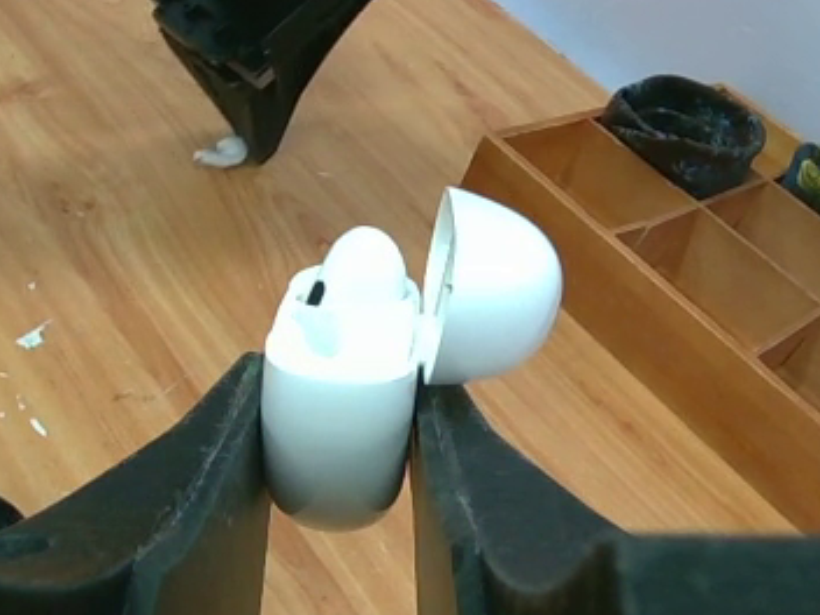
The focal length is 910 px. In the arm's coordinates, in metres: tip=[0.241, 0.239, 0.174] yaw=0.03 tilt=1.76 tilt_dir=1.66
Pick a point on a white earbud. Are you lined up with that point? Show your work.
White earbud: pixel (350, 345)
Where the gripper would land, going straight down: (342, 376)
Gap right in the image ≈ -0.006 m
Gap up in the image ≈ -0.018 m (as if seen from straight overhead; perspective puts the point's pixel above the landing spot)
Image right, in the arm's axes = (cos(yaw), sin(yaw)) = (cos(0.03), sin(0.03)) = (1.000, 0.030)
Image up, in the arm's axes = (-sin(yaw), cos(yaw)) = (-0.030, 1.000)
Move = gap right × image right + gap up × image up = -0.006 × (1.000, 0.030) + (-0.018) × (-0.030, 1.000) = (-0.005, -0.018) m
Target = tip + move = (0.241, 0.239) + (-0.005, -0.018) = (0.236, 0.221) m
Length of the move = √((-0.005)² + (-0.018)²) = 0.019 m
Lined up (within 0.02 m)? 0.019 < 0.02, so yes
